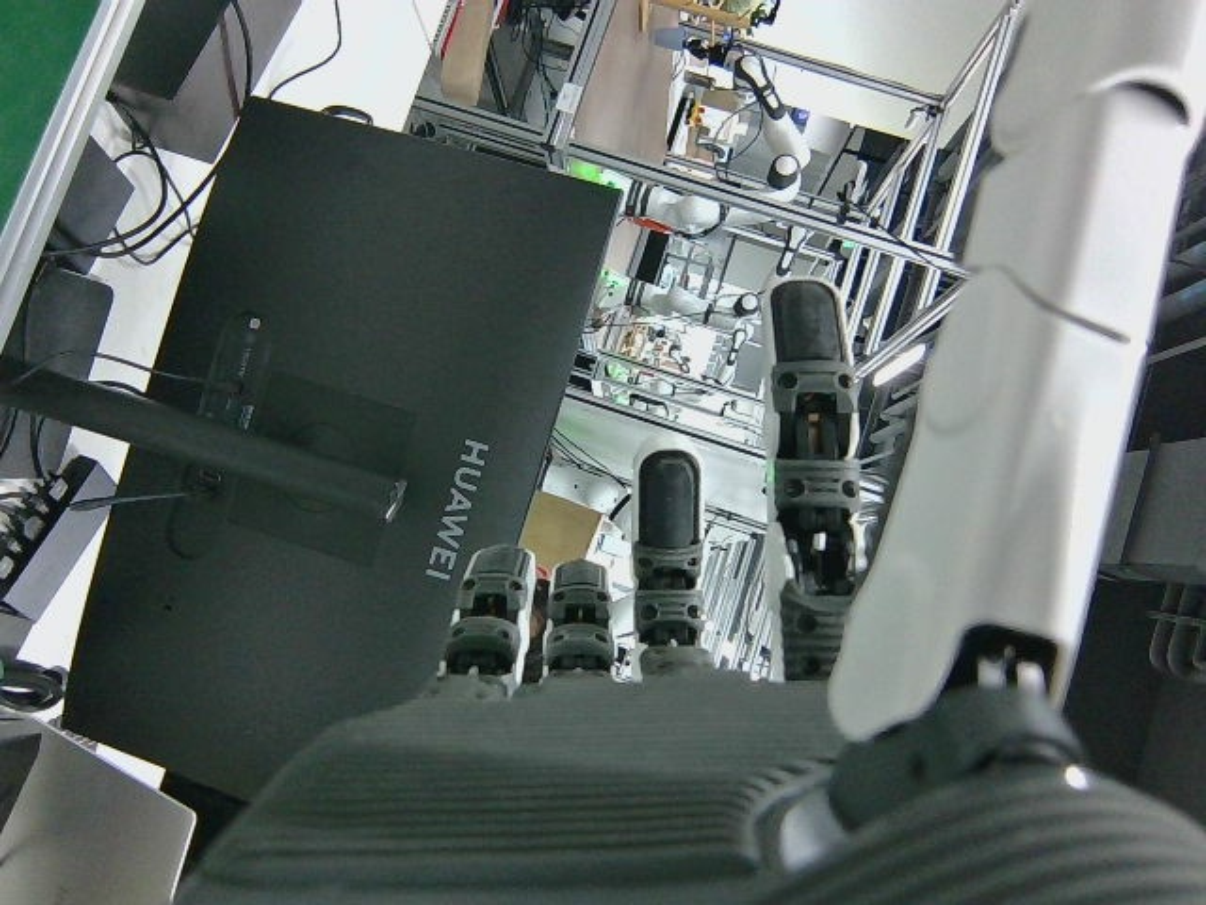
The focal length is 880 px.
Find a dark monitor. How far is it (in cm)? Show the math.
Position in the image: (411, 274)
Opposite edges: (235, 794), (430, 143)
Span in pixels = sqrt((430 - 235)^2 + (794 - 143)^2) = 680 px
Actual span ≈ 51.8 cm
Distance = focal length * actual span / span in pixels = 880 * 51.8 / 680 = 67.0 cm
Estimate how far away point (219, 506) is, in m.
0.67
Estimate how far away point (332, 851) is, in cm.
7.3
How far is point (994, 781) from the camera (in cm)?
6.5
